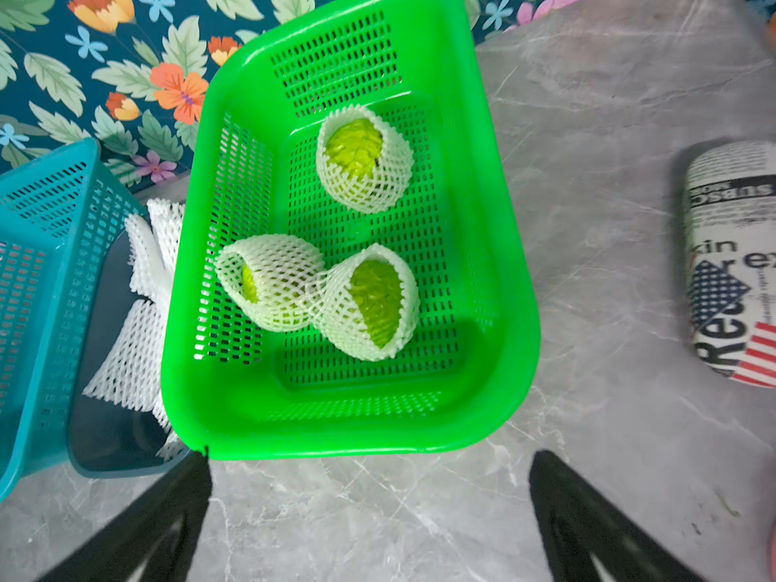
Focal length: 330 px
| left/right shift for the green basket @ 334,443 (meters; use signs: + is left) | +0.017 |
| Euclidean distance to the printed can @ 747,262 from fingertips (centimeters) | 27.8 |
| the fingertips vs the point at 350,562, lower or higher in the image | higher |
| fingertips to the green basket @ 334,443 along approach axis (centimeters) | 7.5 |
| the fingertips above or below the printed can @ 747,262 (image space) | below |
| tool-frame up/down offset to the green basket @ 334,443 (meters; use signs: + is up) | -0.082 |
